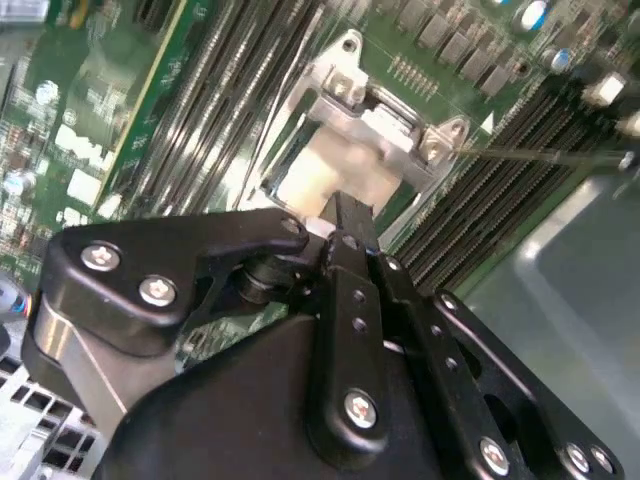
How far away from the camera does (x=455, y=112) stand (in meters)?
0.164

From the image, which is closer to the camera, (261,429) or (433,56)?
(261,429)

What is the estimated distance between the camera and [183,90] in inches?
6.28

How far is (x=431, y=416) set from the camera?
0.246 feet

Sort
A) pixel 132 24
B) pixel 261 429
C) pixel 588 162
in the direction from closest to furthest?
pixel 261 429 < pixel 132 24 < pixel 588 162

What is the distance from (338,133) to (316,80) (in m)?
0.023

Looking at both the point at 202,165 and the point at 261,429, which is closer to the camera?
the point at 261,429

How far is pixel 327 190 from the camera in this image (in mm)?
174

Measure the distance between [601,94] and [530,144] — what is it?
0.101ft

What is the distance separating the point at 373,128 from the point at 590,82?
80mm

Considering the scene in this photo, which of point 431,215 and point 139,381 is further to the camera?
point 431,215

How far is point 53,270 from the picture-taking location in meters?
0.065

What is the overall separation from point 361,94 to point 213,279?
102 mm

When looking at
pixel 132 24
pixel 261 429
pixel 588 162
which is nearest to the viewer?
pixel 261 429

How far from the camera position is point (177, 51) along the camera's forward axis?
13.6cm

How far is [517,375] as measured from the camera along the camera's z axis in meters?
0.099

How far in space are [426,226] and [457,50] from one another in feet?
0.251

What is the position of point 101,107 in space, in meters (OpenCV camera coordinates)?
(-0.092, -0.055, 0.166)

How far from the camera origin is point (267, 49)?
0.153m

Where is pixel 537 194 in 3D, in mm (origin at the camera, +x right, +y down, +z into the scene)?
(100, -20, 180)

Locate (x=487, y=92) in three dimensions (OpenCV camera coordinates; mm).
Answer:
(67, -58, 156)

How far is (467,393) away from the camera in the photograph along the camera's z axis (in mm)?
78

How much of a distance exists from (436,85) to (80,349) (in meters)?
0.152
